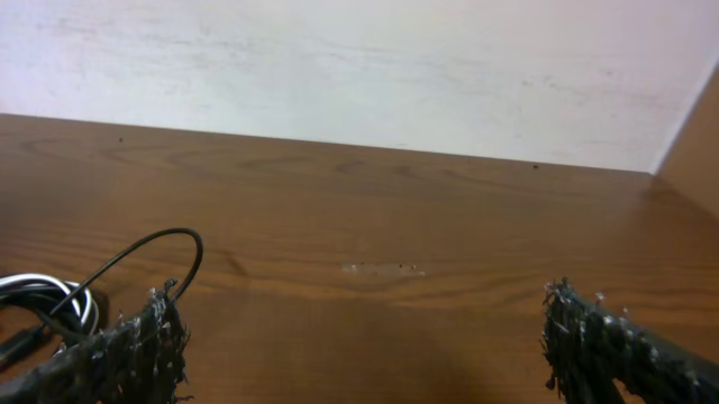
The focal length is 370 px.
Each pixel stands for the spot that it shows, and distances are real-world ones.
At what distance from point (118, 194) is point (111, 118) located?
0.780ft

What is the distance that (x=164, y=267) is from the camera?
0.332 metres

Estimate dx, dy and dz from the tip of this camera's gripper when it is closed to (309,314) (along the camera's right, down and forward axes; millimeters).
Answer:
(-38, 60, 207)

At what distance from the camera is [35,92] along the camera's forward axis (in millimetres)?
567

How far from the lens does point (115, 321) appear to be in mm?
279

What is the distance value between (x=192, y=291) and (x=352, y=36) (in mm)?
409

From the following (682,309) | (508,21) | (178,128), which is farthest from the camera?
(178,128)

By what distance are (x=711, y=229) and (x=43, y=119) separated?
99.3cm

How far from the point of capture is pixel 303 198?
45.3cm

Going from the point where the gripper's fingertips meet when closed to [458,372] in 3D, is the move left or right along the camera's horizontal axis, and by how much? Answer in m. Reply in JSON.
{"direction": "right", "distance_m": 0.076}

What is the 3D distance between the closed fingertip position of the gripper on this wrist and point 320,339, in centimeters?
20.3

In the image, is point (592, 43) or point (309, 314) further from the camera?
point (592, 43)

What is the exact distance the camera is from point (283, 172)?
506 millimetres

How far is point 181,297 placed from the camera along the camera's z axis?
0.305 metres

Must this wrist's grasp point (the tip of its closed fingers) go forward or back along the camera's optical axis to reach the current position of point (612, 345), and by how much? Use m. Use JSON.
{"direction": "back", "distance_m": 0.026}

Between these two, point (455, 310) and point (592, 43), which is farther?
point (592, 43)

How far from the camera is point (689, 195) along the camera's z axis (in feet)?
1.824

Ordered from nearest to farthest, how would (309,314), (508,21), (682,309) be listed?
(309,314) → (682,309) → (508,21)

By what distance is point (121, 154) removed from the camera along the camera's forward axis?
1.666ft

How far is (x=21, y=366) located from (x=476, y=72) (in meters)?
0.604

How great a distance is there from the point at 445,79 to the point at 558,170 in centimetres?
24.2

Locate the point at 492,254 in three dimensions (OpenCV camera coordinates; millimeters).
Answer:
(146, 58, 390)

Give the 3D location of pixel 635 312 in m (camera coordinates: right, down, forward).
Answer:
(0.258, 0.104, 0.333)

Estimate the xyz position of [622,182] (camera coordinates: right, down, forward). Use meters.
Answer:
(0.425, -0.028, 0.575)

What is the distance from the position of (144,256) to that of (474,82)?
0.506 m

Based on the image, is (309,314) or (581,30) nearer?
(309,314)

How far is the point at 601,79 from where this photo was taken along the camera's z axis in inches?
22.38
